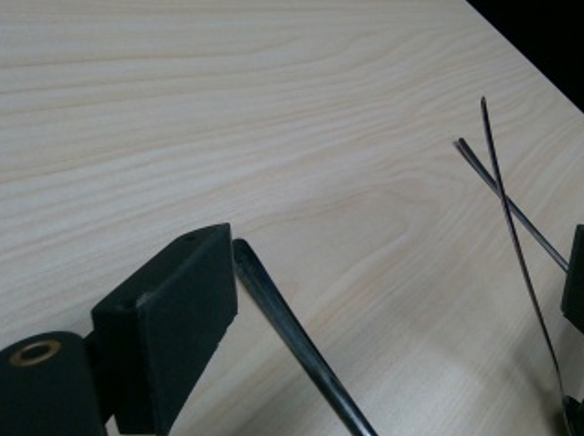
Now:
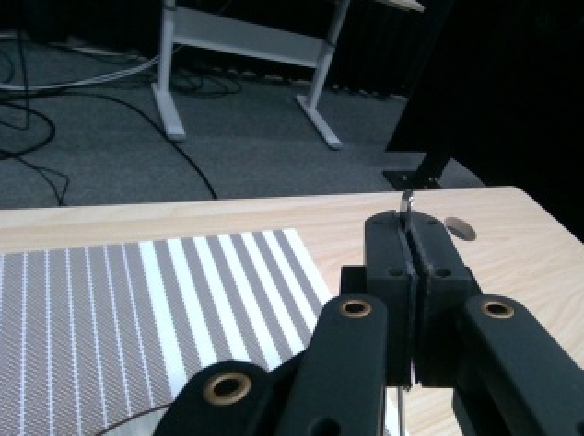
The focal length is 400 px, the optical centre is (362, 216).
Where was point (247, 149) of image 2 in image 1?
out of view
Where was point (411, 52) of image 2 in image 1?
out of view
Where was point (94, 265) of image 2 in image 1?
out of view
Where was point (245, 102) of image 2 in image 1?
out of view
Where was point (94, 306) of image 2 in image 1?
out of view
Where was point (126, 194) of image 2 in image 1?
out of view
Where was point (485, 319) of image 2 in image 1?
on the gripper
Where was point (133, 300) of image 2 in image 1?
out of view
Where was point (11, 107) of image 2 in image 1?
out of view
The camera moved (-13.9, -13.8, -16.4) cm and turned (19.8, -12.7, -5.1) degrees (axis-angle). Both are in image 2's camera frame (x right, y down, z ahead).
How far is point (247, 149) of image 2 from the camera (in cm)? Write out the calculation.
Same point in image 1: out of view, so can't triangulate
Estimated depth ≈ 168.0 cm
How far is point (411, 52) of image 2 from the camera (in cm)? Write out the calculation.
Same point in image 1: out of view, so can't triangulate
Estimated depth ≈ 257.9 cm
